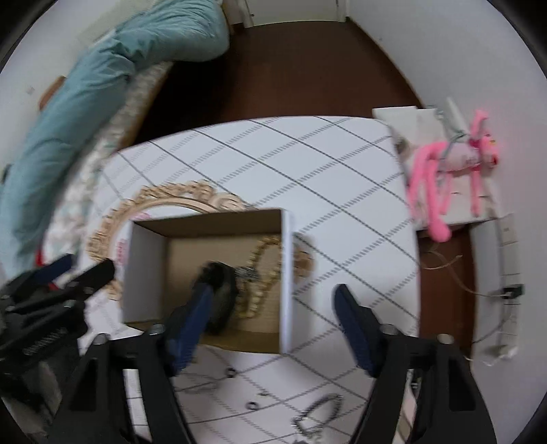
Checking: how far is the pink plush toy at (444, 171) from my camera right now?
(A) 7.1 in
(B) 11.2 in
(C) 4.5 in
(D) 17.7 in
D
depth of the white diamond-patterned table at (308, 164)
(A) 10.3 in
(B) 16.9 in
A
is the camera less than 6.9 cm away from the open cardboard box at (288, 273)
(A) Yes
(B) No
B
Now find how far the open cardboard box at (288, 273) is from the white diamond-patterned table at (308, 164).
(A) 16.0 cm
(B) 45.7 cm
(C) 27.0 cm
A
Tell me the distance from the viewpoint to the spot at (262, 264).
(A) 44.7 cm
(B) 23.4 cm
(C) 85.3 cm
B
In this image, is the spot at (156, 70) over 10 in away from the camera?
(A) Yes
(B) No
A
